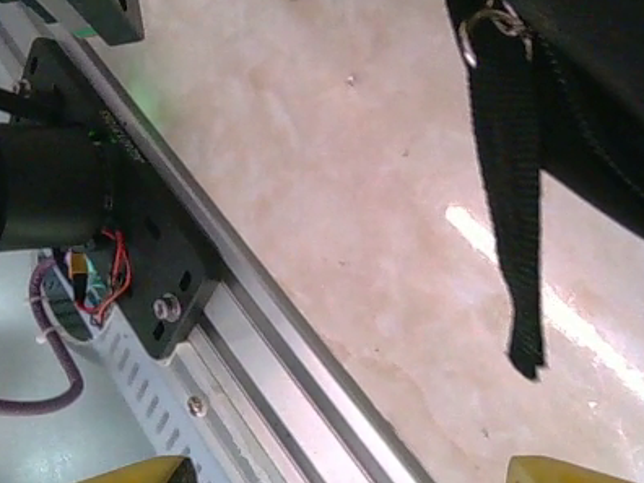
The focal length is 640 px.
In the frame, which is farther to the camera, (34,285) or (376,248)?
(34,285)

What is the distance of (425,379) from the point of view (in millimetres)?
229

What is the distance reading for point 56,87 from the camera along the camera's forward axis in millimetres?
364

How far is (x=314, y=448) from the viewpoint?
26.8cm

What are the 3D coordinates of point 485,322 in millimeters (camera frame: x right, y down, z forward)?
(55, 27, 211)

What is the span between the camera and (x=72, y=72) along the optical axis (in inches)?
14.08

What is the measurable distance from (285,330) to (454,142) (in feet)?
0.36

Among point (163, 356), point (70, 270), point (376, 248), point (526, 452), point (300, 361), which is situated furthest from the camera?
point (70, 270)

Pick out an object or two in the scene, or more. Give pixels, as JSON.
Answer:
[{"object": "loose black strap", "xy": [506, 223]}]

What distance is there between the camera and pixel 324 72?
24.8cm

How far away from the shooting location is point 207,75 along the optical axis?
29.4 centimetres

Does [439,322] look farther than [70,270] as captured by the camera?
No

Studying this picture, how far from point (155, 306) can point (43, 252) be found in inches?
5.64

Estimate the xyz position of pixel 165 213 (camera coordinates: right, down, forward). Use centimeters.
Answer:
(-7.4, -1.3, 30.7)

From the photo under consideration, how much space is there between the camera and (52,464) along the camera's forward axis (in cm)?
42.5

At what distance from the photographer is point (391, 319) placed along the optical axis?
0.24m

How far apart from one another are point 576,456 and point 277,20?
0.20 m

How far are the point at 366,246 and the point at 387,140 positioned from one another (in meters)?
0.04
